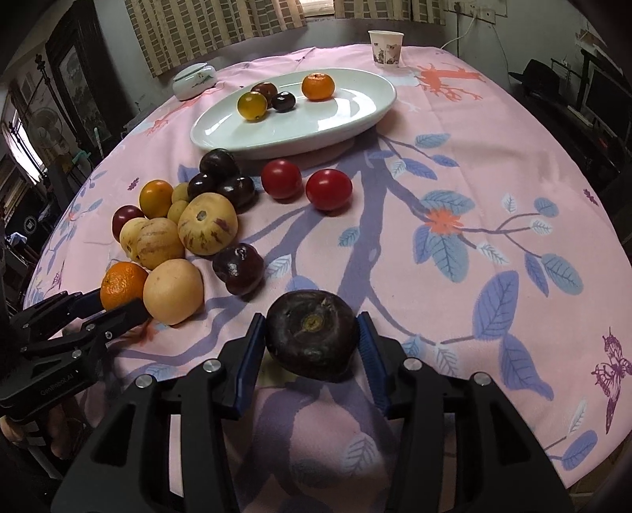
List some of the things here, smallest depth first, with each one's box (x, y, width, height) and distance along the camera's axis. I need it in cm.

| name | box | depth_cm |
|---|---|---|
| pale yellow round fruit | [143, 259, 61, 67] | 12.9 |
| pale yellow round fruit | [136, 218, 49, 52] | 14.4 |
| pale yellow round fruit | [178, 193, 60, 62] | 15.1 |
| red tomato | [306, 169, 47, 42] | 15.8 |
| pale yellow round fruit | [119, 218, 30, 45] | 16.0 |
| red tomato | [261, 159, 41, 41] | 17.3 |
| pale yellow round fruit | [167, 200, 21, 25] | 17.9 |
| pale yellow round fruit | [171, 182, 18, 22] | 19.5 |
| white oval plate | [190, 68, 207, 91] | 26.0 |

